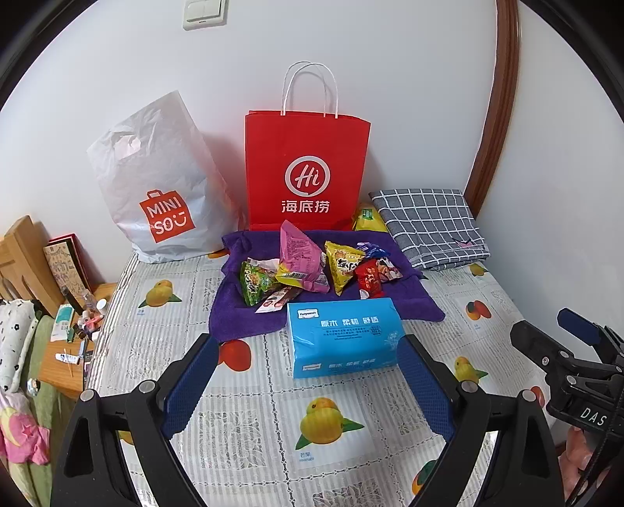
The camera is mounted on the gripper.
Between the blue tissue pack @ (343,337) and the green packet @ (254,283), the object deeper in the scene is the green packet.
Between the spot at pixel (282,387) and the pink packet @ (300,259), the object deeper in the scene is the pink packet @ (300,259).
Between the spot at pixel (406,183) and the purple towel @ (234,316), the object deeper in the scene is the spot at pixel (406,183).
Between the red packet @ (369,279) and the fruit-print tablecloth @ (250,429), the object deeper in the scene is the red packet.
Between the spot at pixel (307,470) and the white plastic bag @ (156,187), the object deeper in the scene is the white plastic bag @ (156,187).
